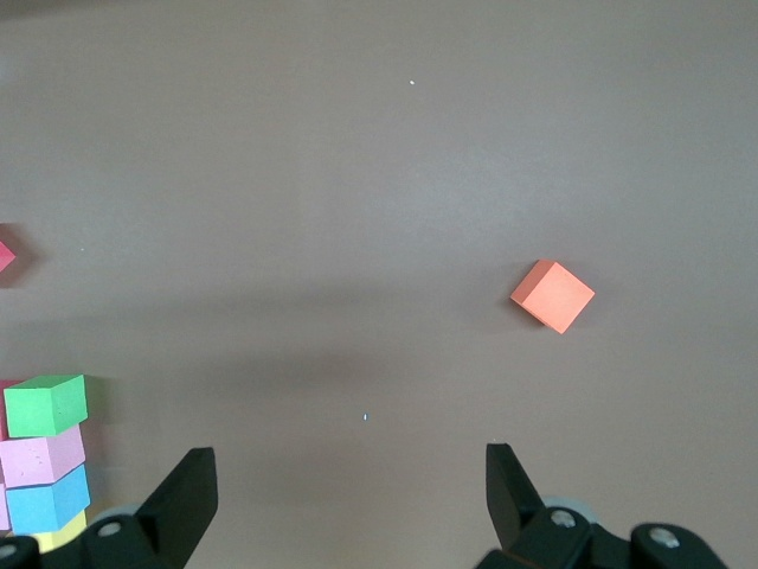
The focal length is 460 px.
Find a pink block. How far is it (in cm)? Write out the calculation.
Location: (36, 461)
Endpoints: (38, 438), (48, 484)
Apparent span = √((48 - 38)² + (484 - 438)²) = 47 px
Physical span ≈ 6.0 cm
Depth = focal length × physical span / apparent span = 460 × 6.0 / 47 = 58.7 cm
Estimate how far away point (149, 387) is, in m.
0.613
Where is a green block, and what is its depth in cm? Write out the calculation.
Location: (45, 406)
Endpoints: (43, 375), (48, 436)
Apparent span = √((48 - 43)² + (436 - 375)²) = 61 px
Physical span ≈ 8.1 cm
Depth = focal length × physical span / apparent span = 460 × 8.1 / 61 = 61.1 cm
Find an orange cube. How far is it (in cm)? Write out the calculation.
Location: (551, 293)
Endpoints: (527, 275), (577, 314)
Apparent span = √((577 - 527)² + (314 - 275)²) = 63 px
Physical span ≈ 7.3 cm
Depth = focal length × physical span / apparent span = 460 × 7.3 / 63 = 53.3 cm
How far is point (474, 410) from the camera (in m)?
0.602
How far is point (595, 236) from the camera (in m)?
0.574
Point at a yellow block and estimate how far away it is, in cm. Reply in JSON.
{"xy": [49, 539], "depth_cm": 57.2}
